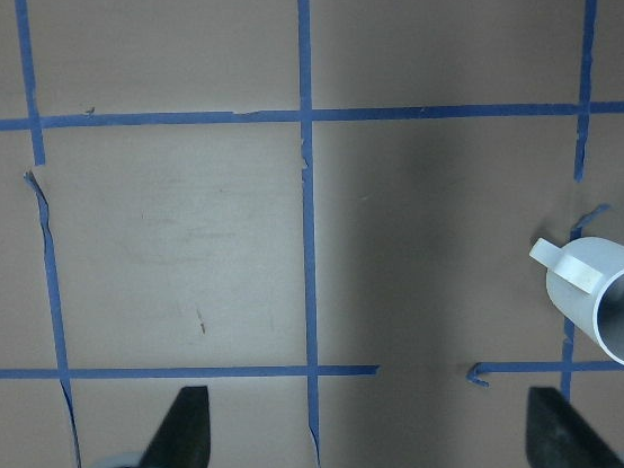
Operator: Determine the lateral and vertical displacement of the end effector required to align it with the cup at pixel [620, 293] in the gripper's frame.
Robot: Right by 10.1in / down by 2.0in.
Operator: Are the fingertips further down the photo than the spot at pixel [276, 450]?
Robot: No.
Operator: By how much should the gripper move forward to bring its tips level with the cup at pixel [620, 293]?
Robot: ~12.2in.
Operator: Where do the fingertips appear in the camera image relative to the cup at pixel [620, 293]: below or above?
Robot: Below.
